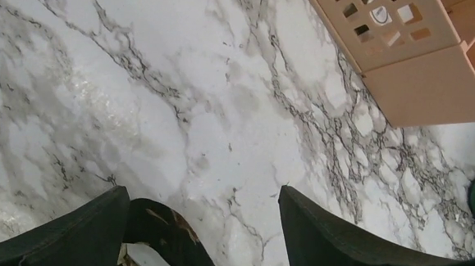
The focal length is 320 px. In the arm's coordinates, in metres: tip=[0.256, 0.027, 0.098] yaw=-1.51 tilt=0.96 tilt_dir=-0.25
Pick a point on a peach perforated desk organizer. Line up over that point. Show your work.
Peach perforated desk organizer: at (402, 22)
Spot straight below the gripper: (159, 181)
Error right in the image ≈ 0.163 m
Error up in the image ≈ 0.116 m
Image right, in the arm's axes = (cos(yaw), sin(yaw)) = (cos(-1.51), sin(-1.51)) = (0.061, -0.998)
Image up, in the arm's axes = (-sin(yaw), cos(yaw)) = (0.998, 0.061)
Move = error right × image right + error up × image up = 0.163 × (0.061, -0.998) + 0.116 × (0.998, 0.061) = (0.126, -0.156) m
New position = tip + move = (0.256, 0.027) + (0.126, -0.156) = (0.382, -0.129) m
Distance to move = √(0.126² + (-0.156)²) = 0.201 m
Lined up already (within 0.02 m)? 0.201 ≥ 0.02, so no
